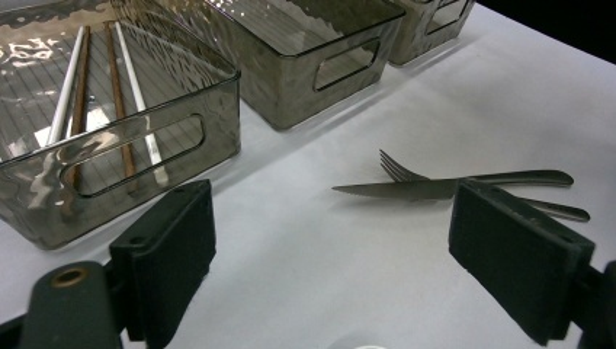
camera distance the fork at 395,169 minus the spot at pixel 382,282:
5.3cm.
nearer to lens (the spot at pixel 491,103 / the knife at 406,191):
The knife at 406,191.
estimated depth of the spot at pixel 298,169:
26.3cm.
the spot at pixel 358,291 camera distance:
20.6cm.
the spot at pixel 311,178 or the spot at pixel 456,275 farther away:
The spot at pixel 311,178.
